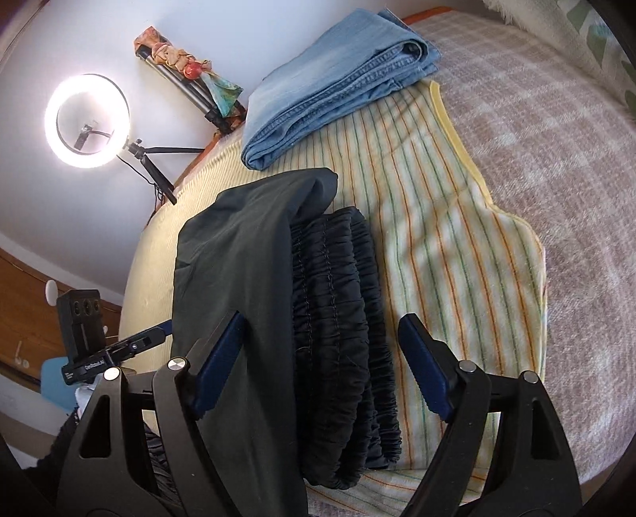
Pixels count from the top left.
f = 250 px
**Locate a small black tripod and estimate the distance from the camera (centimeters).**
(158, 177), 48 cm

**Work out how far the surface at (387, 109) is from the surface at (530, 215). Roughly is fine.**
16 cm

